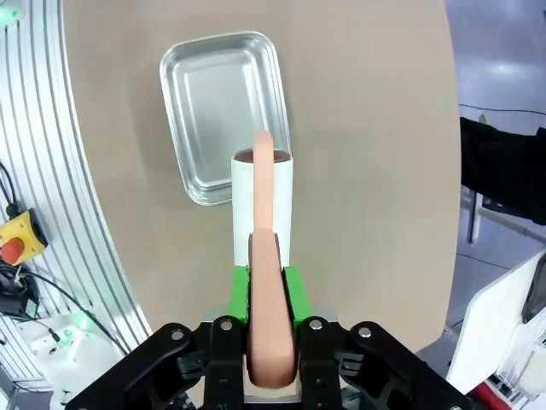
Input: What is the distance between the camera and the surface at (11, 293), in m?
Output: 0.443m
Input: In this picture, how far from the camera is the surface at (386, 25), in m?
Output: 0.390m
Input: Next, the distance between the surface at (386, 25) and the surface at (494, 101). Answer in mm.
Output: 1676mm
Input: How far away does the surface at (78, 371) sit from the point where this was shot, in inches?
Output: 17.5in
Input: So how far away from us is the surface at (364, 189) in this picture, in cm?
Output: 45.8cm
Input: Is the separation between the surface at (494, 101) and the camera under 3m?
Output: yes
